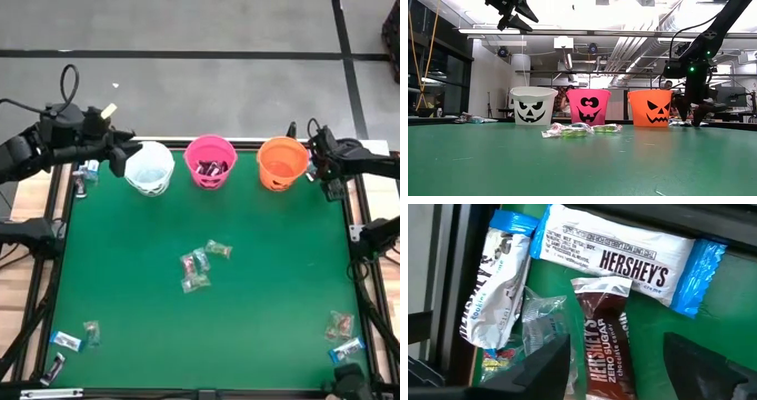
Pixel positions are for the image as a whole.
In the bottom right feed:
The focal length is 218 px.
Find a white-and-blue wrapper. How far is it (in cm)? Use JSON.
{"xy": [497, 285], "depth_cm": 12.4}
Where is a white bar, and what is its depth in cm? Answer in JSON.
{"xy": [613, 255], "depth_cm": 10.2}
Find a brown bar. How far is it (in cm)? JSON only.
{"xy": [607, 354], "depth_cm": 11.2}
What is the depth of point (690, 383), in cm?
8.2
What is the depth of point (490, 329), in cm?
12.8
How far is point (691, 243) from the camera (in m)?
0.095
